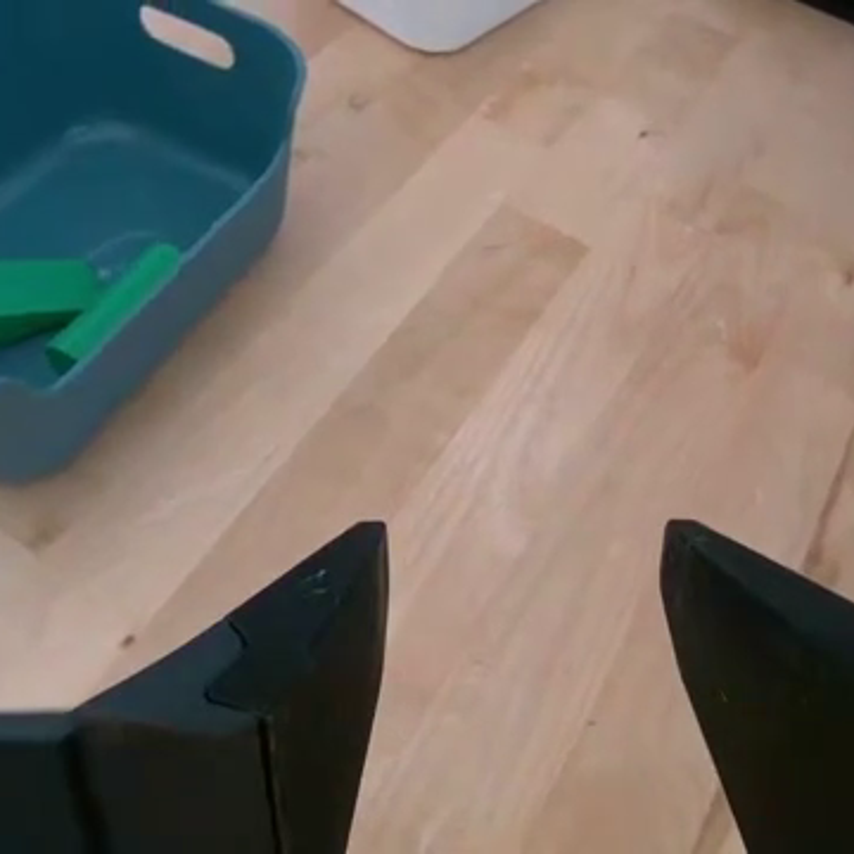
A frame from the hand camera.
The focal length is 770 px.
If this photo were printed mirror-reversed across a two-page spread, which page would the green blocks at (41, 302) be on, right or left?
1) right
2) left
1) right
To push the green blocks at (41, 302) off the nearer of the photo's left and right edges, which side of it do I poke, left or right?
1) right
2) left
1) right
